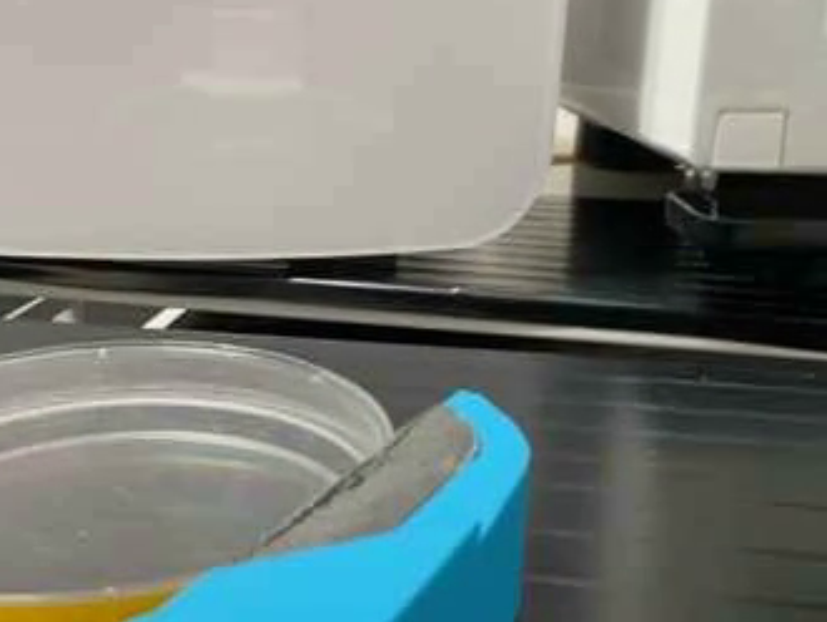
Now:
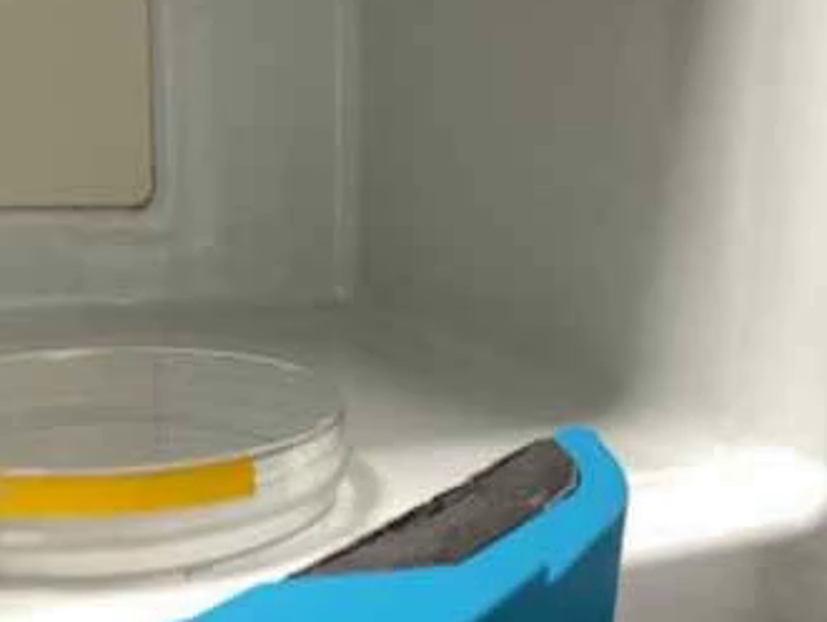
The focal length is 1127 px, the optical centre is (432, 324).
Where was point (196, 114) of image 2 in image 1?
out of view
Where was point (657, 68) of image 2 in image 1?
out of view
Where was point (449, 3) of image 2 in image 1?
out of view
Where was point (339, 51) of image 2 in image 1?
out of view
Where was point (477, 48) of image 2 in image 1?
out of view
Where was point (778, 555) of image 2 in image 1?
out of view
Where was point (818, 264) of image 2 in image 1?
out of view
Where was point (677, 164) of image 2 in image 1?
out of view
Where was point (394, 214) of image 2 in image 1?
out of view
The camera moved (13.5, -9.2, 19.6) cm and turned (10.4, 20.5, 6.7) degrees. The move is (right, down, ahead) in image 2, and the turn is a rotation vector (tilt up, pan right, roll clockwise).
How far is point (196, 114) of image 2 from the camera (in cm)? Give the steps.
Match in image 1: out of view, so can't triangulate
Depth: about 41.9 cm
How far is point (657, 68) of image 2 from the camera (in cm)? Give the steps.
Match in image 1: out of view, so can't triangulate
Depth: about 27.8 cm
